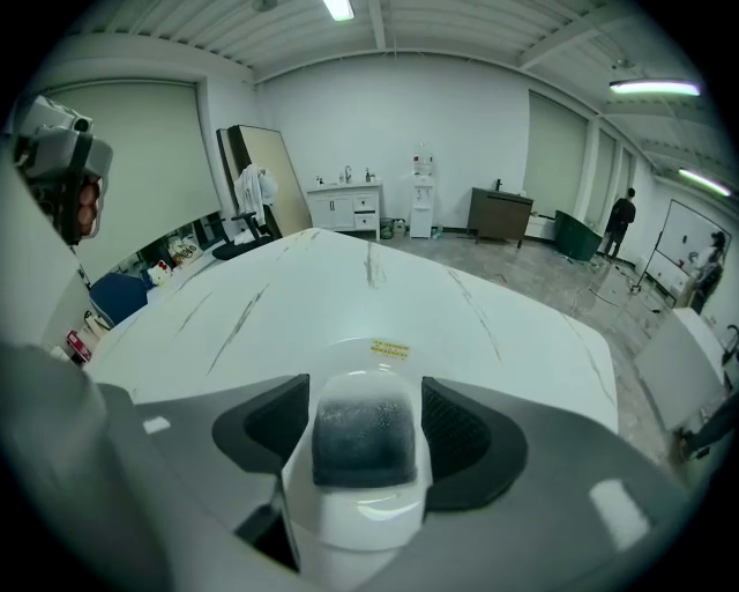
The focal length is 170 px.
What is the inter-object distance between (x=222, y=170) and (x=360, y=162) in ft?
6.671

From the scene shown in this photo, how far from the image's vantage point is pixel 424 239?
2.602 metres

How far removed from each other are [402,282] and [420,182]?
2.550 metres

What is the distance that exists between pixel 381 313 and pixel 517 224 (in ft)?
10.445

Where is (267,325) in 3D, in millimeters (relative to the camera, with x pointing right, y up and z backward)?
(-130, -45, -211)

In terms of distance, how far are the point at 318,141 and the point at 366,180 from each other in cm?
105.7

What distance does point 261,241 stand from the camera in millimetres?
1658

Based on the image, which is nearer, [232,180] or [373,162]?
[232,180]

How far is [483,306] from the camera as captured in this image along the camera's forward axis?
0.677 feet

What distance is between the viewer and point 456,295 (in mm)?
230

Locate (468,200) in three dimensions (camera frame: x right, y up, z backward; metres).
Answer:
(1.711, 1.518, -2.473)

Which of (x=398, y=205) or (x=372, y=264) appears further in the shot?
(x=398, y=205)

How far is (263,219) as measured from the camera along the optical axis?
66.17 inches

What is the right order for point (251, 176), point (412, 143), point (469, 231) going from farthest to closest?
point (469, 231), point (412, 143), point (251, 176)

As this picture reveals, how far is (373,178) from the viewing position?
246.5cm

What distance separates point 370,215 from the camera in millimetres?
2565

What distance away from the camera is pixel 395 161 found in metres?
2.310
